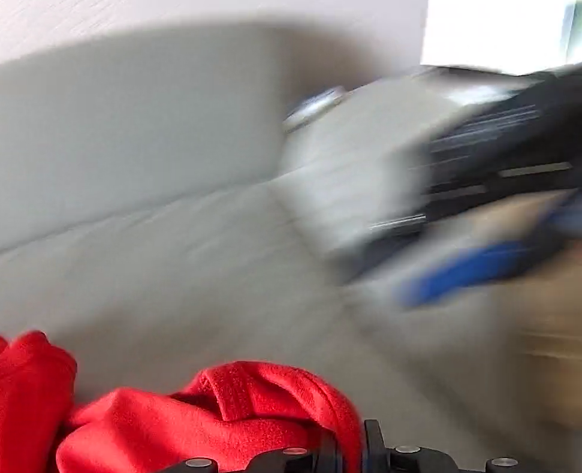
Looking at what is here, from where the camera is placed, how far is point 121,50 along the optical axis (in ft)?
1.933

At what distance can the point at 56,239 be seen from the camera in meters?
0.524

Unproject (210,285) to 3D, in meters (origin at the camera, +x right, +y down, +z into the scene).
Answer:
(-0.076, 0.043, 0.412)

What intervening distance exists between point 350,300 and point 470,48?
90.5 centimetres

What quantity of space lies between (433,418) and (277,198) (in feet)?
1.200

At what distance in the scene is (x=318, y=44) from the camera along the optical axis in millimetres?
784

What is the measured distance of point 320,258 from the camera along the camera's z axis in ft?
1.470

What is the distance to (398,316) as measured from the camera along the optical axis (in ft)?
1.152

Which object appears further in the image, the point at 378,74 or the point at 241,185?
the point at 378,74

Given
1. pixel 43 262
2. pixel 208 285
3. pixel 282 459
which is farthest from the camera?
pixel 43 262

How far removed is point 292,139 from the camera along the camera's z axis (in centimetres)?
65.9

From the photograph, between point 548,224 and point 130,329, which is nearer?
point 548,224

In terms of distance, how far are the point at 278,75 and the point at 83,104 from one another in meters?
0.294

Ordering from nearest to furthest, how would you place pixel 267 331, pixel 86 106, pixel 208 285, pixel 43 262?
1. pixel 267 331
2. pixel 208 285
3. pixel 43 262
4. pixel 86 106

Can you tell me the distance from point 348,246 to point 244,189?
0.211 meters

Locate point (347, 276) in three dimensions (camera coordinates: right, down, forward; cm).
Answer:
(5.4, 3.7, 41.7)

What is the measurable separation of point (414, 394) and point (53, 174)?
0.561 metres

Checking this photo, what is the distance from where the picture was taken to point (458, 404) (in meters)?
0.275

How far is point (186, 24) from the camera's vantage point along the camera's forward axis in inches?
24.09

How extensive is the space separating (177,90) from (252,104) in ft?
0.373

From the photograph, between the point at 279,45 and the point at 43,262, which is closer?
the point at 43,262

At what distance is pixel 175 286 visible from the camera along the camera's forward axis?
41.4cm

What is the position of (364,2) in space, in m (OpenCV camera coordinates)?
(0.119, -0.455, 0.764)
